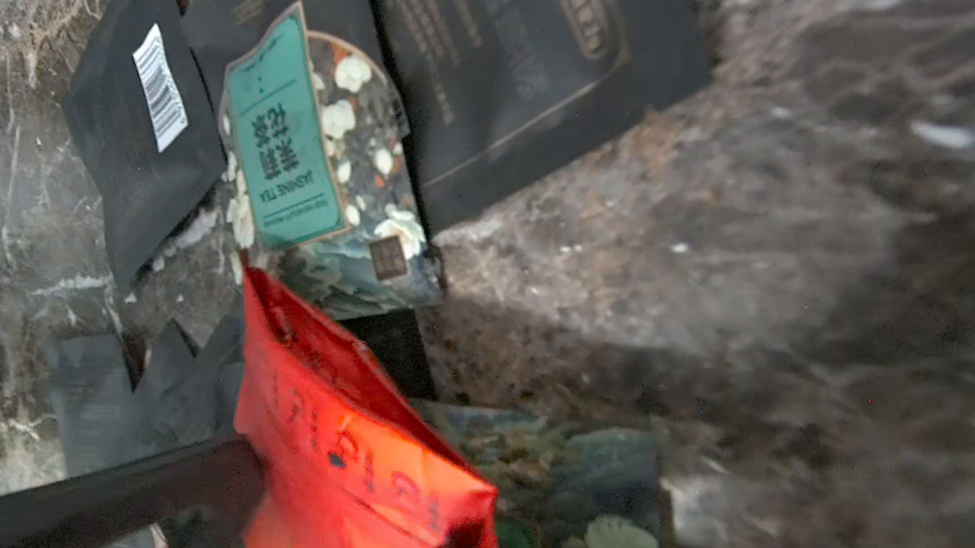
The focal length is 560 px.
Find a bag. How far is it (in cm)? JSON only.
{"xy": [535, 17], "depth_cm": 9.5}
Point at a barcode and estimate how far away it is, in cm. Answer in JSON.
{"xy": [168, 119], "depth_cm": 17.5}
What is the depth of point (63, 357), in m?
0.23
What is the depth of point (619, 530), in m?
0.10
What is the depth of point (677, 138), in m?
0.09
